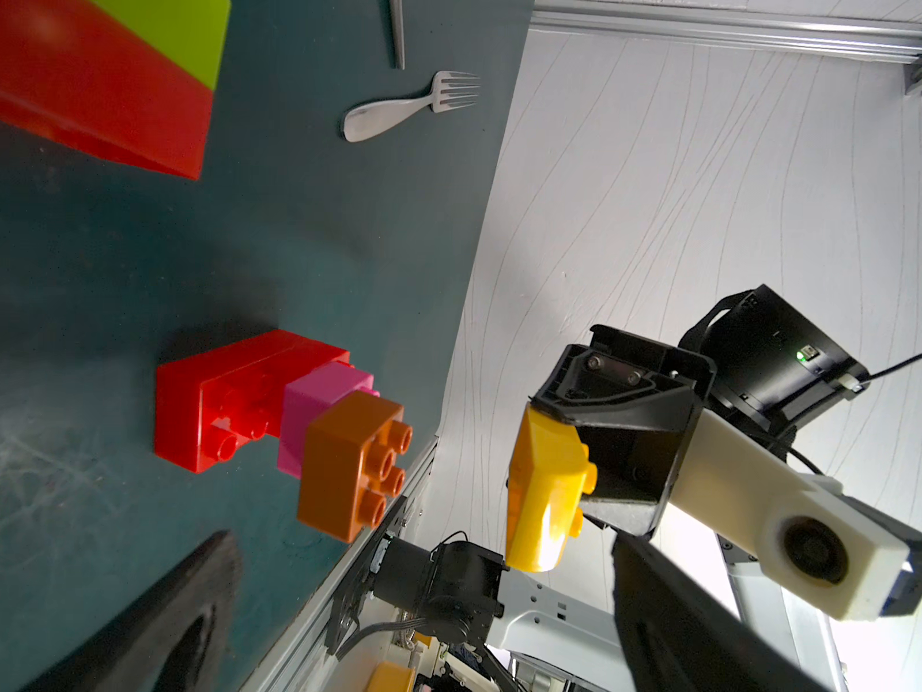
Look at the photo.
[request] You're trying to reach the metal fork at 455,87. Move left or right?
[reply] Right
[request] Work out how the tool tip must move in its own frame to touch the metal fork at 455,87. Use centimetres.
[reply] 2.4 cm right, 11.5 cm up, 33.4 cm forward
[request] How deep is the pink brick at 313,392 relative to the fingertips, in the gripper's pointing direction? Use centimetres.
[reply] 5.1 cm
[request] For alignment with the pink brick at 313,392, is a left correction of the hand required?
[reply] Yes
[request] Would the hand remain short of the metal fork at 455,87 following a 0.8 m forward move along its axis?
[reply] No
